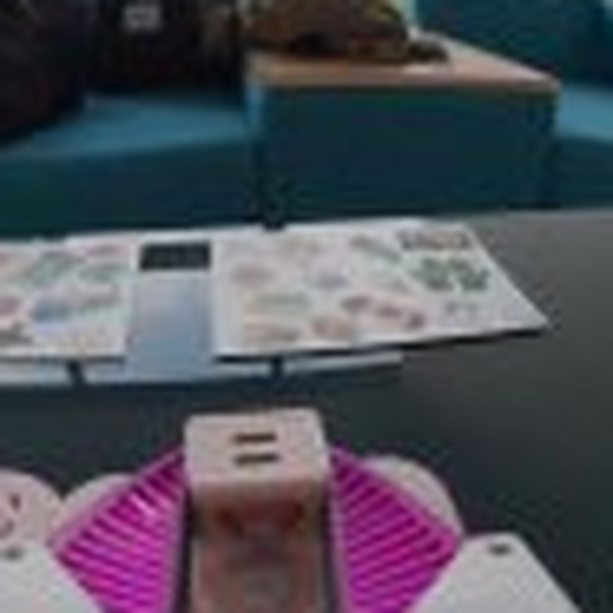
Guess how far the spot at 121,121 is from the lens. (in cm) Roughly 84.2 cm.
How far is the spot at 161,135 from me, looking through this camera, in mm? About 772 mm from the camera.
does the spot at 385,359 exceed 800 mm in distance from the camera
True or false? False
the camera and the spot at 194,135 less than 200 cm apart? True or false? True
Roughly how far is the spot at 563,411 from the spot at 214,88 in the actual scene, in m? The distance is about 0.947 m.
